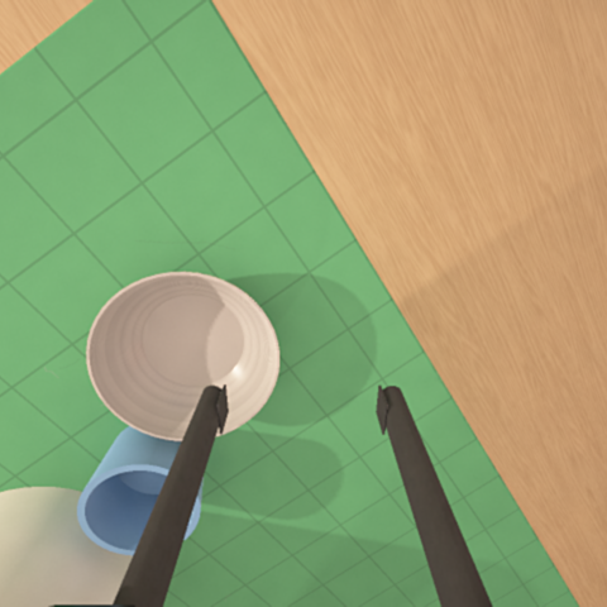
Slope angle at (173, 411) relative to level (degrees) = 53
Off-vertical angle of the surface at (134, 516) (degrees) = 3
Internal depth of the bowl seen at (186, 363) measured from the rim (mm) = 30
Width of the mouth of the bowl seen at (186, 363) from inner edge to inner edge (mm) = 103
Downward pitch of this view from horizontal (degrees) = 70
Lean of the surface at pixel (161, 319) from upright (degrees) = 90
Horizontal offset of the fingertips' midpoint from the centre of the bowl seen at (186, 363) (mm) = 60
